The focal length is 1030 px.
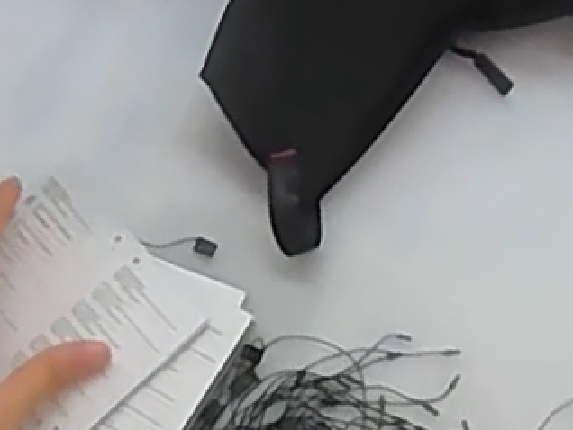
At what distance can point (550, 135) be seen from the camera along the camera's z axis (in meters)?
0.509

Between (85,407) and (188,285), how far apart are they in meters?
0.070

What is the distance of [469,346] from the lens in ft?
1.548

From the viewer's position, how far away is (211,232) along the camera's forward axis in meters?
0.500

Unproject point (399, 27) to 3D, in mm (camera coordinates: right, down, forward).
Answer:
(53, -89, 486)

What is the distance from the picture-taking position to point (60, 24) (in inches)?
21.57

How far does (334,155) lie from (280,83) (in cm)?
4.3

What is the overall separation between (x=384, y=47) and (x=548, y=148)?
0.097 meters

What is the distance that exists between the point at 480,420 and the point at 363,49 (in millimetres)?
179

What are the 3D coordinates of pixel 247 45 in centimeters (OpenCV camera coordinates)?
(-1.9, -8.2, 49.8)

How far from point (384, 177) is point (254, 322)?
9.7cm

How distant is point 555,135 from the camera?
50.9cm

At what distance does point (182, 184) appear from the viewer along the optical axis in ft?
1.678

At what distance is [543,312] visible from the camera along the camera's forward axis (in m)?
0.478

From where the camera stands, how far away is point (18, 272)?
1.504ft

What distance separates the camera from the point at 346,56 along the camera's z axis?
1.602ft

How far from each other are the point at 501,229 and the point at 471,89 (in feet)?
0.243

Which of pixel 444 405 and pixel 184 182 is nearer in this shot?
pixel 444 405

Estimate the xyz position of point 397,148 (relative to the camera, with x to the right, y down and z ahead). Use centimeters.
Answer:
(5.4, -3.3, 50.4)

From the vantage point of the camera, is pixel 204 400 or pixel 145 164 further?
pixel 145 164

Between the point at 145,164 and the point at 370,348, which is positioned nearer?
the point at 370,348
